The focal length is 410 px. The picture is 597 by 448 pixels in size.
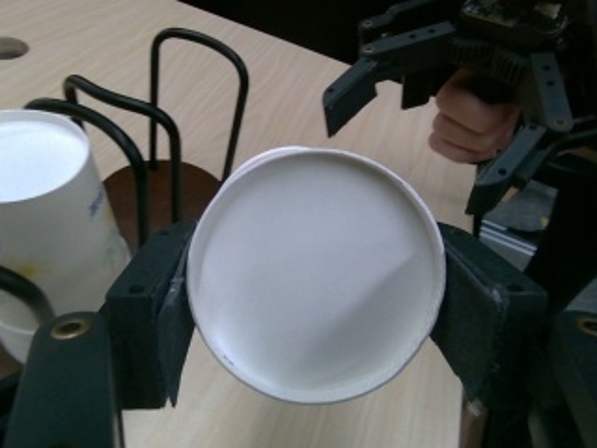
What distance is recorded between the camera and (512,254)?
54.53 inches

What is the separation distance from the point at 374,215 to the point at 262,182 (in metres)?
0.024

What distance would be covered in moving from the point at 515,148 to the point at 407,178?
0.251 meters

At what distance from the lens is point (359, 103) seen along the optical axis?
21.7 centimetres

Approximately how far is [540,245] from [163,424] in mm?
467

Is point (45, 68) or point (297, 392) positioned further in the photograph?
point (45, 68)

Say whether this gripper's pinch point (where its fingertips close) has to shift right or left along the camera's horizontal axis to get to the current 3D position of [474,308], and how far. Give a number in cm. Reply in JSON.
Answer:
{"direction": "right", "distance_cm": 3.1}

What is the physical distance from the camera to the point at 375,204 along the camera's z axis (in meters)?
0.085

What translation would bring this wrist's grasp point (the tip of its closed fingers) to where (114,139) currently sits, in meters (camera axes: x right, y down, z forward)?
(-0.081, -0.045, 0.057)

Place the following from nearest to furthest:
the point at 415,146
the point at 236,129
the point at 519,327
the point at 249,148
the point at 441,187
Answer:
the point at 519,327, the point at 236,129, the point at 249,148, the point at 441,187, the point at 415,146

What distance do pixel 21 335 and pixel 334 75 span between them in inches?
18.22

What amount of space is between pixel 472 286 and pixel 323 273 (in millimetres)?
28

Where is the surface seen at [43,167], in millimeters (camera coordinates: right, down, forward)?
(-94, -21, 142)

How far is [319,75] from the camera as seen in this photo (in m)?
0.518

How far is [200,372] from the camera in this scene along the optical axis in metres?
0.240

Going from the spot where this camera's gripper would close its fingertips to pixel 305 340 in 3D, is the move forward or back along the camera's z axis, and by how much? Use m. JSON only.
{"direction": "back", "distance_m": 0.028}

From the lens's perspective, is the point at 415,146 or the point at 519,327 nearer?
the point at 519,327

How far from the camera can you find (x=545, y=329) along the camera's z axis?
72 mm

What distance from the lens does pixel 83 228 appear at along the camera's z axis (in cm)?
15.7

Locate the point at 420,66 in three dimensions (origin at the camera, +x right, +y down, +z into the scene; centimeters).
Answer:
(6.4, -8.4, 22.0)

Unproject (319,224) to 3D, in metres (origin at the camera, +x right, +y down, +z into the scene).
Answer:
(0.004, 0.000, 0.085)

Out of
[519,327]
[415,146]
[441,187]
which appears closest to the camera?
[519,327]

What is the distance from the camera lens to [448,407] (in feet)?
0.870

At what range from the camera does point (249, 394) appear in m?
0.239

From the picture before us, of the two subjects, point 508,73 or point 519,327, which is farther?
point 508,73

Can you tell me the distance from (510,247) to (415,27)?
1.354 meters

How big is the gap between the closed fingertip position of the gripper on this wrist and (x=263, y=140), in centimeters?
30.4
